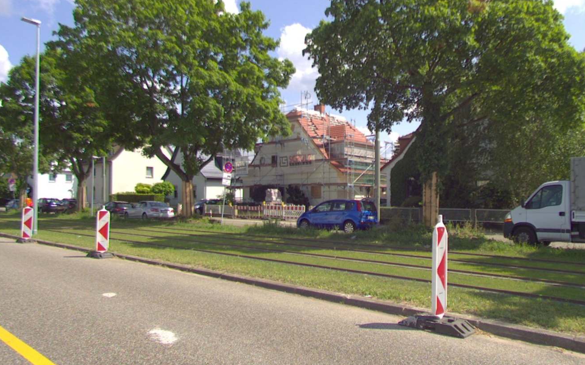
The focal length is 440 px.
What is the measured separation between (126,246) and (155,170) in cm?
5400

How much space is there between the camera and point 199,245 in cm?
1544

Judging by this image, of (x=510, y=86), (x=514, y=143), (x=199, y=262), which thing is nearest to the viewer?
(x=199, y=262)

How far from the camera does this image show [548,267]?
966 centimetres

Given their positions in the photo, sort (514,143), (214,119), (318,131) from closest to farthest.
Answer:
(514,143) < (214,119) < (318,131)

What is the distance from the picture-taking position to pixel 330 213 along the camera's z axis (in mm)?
19495

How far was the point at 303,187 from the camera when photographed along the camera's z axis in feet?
127

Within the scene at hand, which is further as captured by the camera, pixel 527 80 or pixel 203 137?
pixel 203 137

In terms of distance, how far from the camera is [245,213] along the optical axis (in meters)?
41.6

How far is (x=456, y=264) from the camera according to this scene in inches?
399

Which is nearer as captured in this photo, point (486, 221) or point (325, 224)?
point (325, 224)

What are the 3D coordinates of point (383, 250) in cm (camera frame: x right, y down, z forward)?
(277, 201, 1331)

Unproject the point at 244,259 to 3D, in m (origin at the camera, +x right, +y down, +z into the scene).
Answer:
(-1.17, 1.88, 11.17)

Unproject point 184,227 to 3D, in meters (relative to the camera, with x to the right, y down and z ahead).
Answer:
(-5.75, 2.37, 24.36)

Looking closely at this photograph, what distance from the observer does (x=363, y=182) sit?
3978cm

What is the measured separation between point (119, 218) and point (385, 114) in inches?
753

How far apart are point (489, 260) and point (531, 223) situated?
3.81 meters

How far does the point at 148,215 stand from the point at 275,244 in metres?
18.2

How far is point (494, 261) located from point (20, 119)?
3660cm

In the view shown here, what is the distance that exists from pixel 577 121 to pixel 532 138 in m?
6.07

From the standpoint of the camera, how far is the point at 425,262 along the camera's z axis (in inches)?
420

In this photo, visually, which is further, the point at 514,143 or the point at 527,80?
the point at 514,143

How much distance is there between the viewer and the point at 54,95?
121 ft
